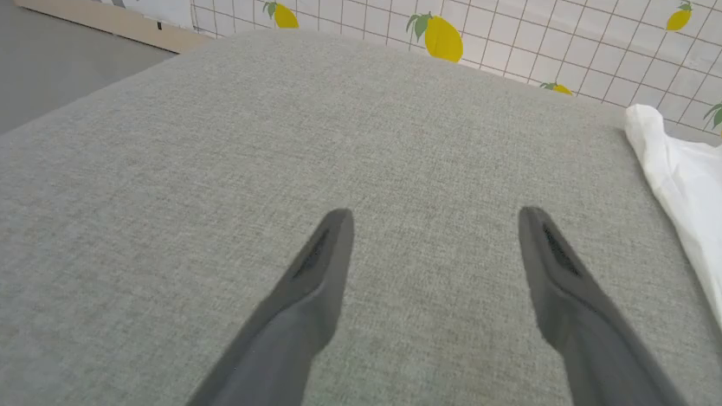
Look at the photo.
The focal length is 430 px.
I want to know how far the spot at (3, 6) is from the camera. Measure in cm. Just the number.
125.3
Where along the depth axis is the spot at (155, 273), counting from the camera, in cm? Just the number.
15.6
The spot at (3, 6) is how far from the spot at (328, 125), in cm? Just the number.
148.9
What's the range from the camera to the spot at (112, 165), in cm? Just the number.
20.0
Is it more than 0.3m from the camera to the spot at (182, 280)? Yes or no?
no
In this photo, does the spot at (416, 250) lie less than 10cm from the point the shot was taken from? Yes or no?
no
